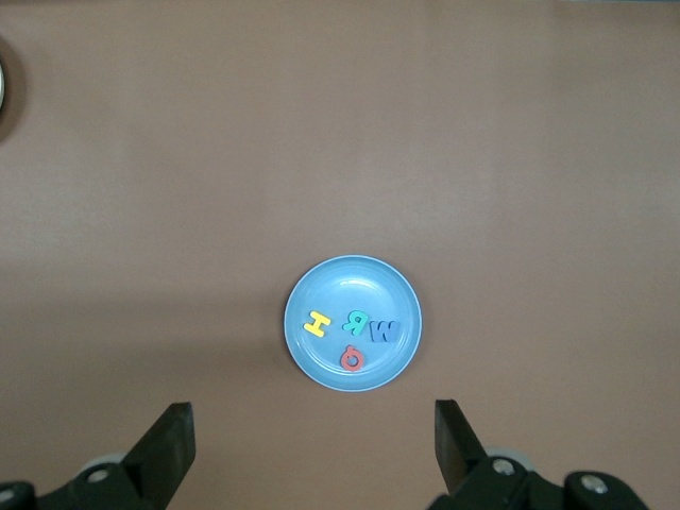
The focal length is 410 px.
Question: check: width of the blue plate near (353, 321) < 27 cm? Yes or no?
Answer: yes

